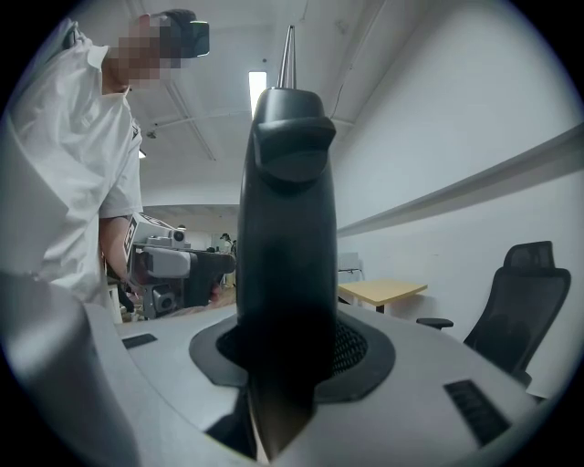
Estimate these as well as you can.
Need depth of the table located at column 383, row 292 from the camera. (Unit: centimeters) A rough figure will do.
It's 91 cm away.
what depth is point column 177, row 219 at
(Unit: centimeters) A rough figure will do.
Estimated at 449 cm.
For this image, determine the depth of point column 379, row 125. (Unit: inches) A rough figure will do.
Approximately 53 in.
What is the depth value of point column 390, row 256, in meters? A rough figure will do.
Maybe 1.46 m.
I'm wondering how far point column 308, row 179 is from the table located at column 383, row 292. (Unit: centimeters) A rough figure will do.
About 121 cm apart.
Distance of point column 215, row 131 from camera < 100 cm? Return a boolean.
False
